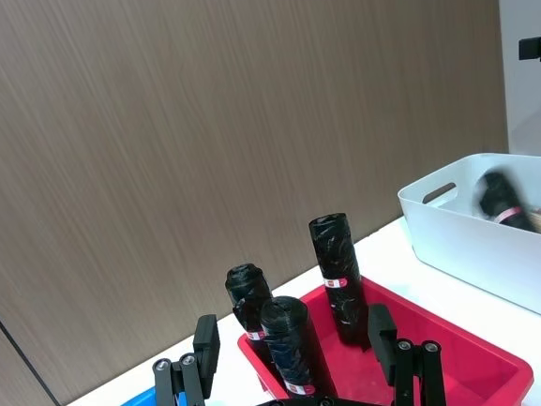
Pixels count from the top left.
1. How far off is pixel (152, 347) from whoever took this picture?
About 22.4 inches.
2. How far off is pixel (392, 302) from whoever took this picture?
About 16.6 inches.
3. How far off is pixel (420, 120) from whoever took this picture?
About 28.4 inches.
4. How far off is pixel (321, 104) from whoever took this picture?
About 24.3 inches.
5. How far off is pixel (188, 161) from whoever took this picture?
About 21.3 inches.
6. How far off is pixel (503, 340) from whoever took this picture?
About 15.9 inches.
